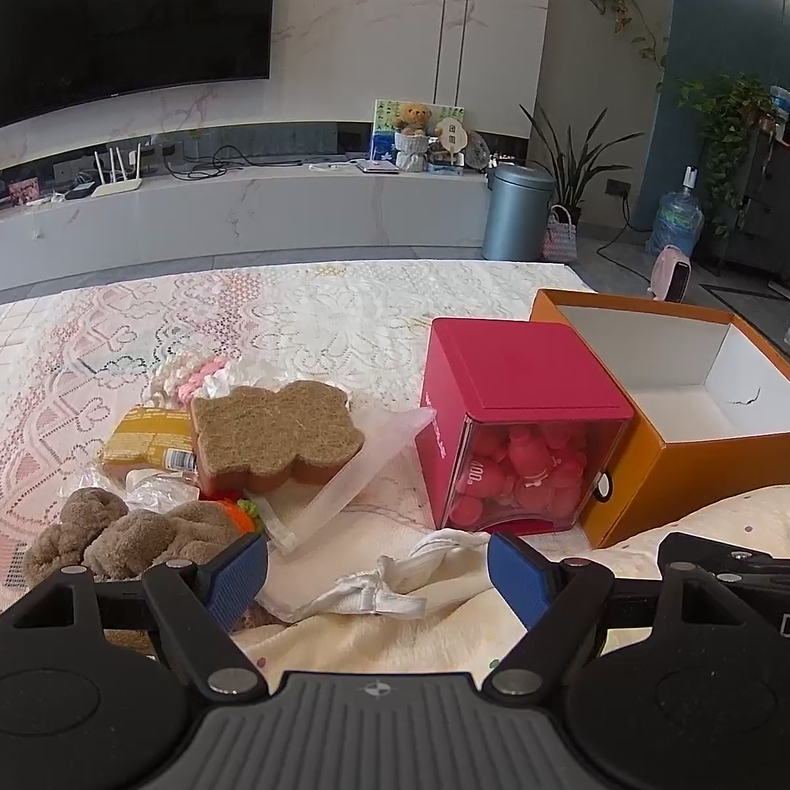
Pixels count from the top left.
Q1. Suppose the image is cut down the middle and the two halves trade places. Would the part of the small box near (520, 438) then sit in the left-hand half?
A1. yes

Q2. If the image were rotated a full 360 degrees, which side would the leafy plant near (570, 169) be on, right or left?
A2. right

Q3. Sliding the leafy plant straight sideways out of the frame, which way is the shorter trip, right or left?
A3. right

